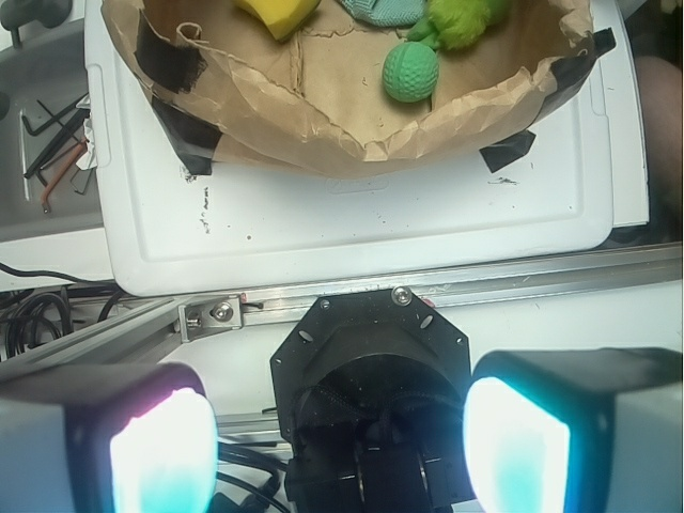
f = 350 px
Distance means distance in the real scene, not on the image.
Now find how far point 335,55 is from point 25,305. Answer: 352 millimeters
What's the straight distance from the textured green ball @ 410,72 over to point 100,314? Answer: 325 millimeters
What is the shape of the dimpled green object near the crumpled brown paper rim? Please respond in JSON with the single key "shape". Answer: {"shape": "sphere"}
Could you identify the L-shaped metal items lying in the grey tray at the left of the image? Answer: They appear to be hex keys, also known as Allen keys.
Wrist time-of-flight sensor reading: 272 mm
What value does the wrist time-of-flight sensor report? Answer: The wrist time-of-flight sensor reports 272 mm.
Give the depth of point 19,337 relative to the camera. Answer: 309 millimeters
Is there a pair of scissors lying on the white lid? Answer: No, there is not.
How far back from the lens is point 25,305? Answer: 309 millimeters
